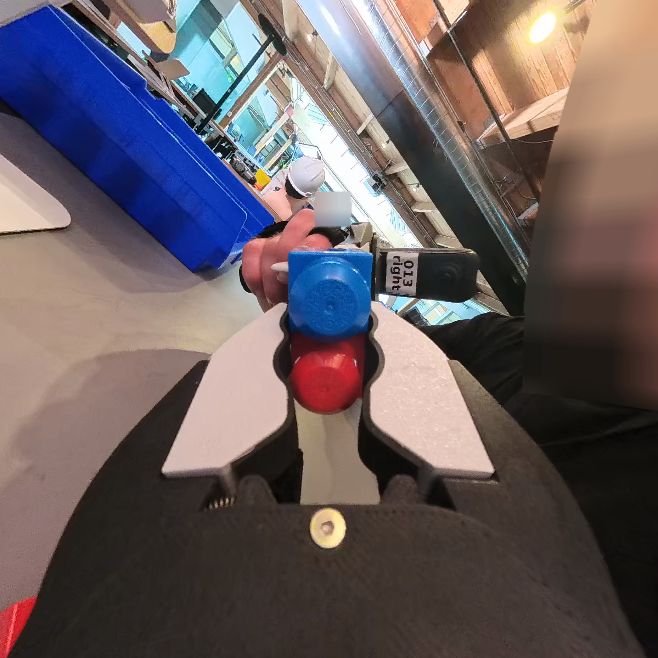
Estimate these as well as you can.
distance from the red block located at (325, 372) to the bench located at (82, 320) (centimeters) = 18
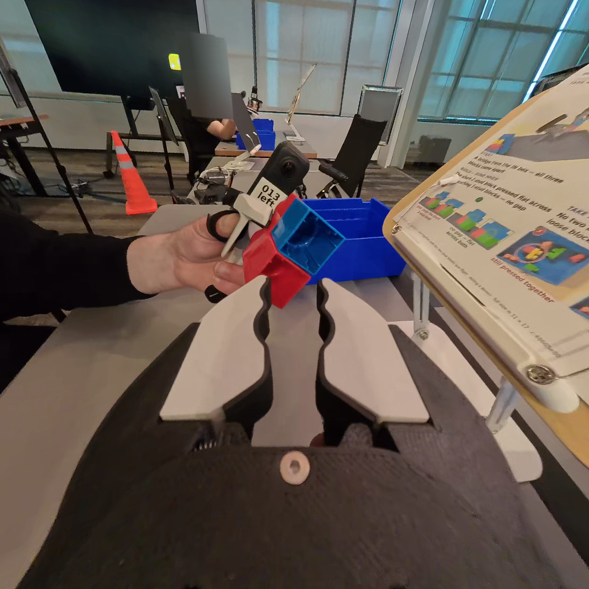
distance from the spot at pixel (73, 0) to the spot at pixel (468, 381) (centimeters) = 457
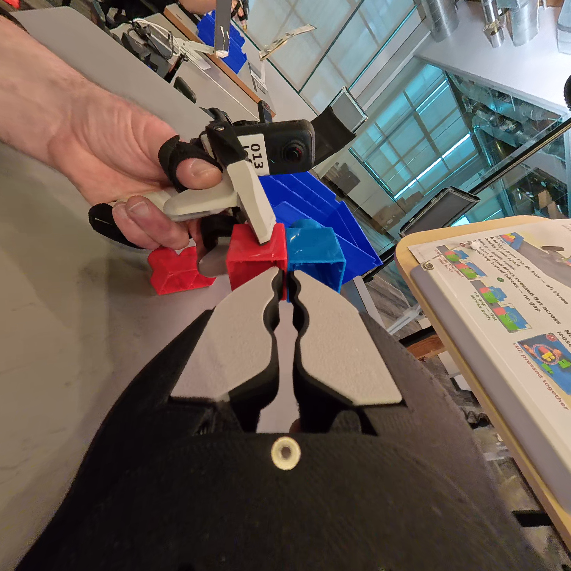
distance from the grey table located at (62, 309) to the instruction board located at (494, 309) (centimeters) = 38
